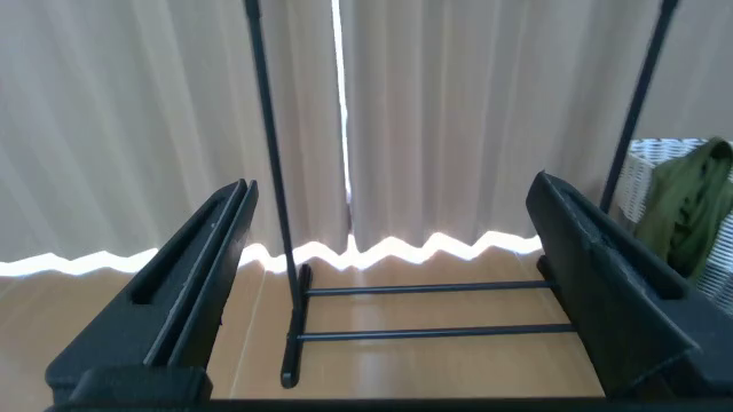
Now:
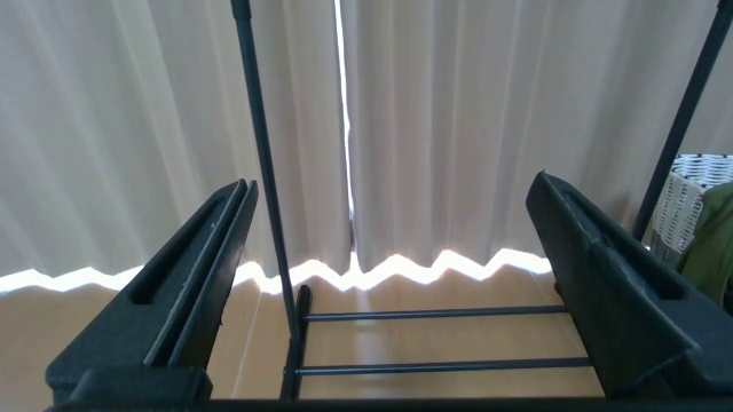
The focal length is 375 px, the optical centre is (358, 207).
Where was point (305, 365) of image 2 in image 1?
[306, 332]
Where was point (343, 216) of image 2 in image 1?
[341, 202]
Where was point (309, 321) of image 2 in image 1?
[310, 295]
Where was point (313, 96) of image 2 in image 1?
[313, 89]
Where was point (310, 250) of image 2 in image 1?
[311, 232]
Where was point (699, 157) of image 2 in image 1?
[658, 141]
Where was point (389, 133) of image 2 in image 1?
[383, 123]
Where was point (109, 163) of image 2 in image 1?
[126, 151]
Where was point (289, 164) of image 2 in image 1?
[291, 152]
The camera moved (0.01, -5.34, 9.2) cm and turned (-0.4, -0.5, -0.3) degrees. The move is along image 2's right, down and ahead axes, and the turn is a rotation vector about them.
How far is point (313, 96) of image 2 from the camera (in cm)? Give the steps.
Match in image 1: (313, 89)
Lens distortion: small
With the camera's turn undone = (313, 89) rotated by (0.4, 0.5, 0.3) degrees = (317, 86)
Parallax in y = 86 − 96 = -10 px
Pixels from centre = 86 − 207 = -121 px
Depth = (focal length × move down − pixels from centre × move ahead) ÷ parallax = (375 × (-5.34) − (-121) × 9.2) ÷ (-10) = (-2002.5 − (-1113.2)) ÷ (-10) = -889.3 ÷ (-10) = 88.9 cm
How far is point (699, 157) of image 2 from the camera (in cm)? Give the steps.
Match in image 1: (658, 141)
Lens distortion: too large to triangulate
Depth ≈ 74.4 cm
